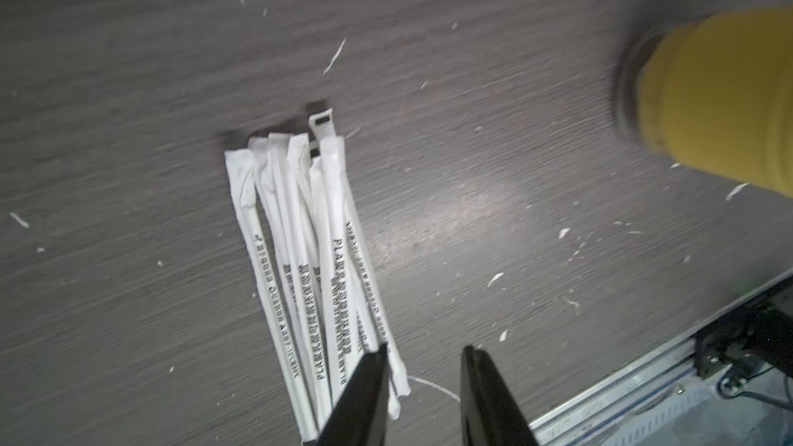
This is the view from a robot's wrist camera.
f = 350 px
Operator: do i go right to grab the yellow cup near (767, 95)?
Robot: Yes.
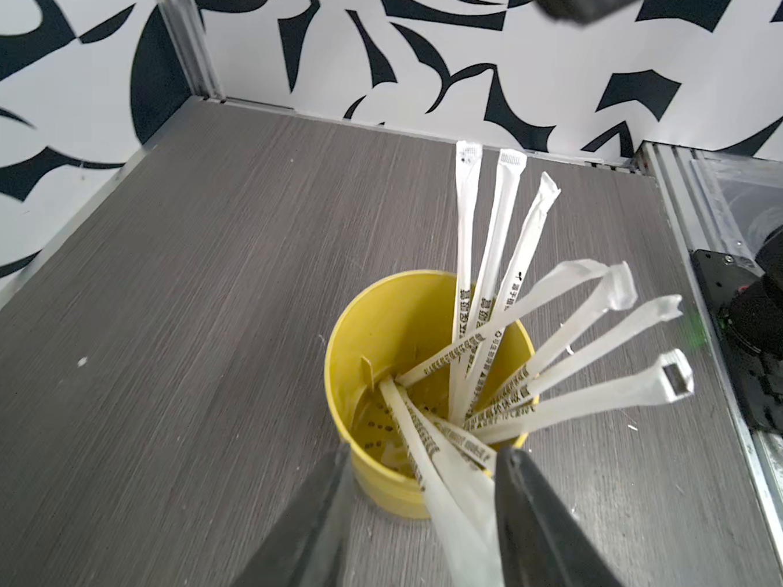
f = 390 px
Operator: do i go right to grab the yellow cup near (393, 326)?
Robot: No.
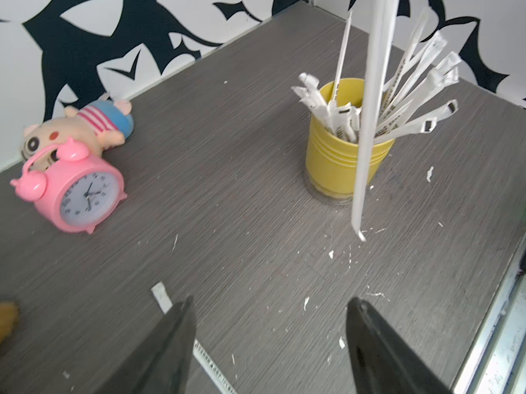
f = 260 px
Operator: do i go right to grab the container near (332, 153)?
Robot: Yes.
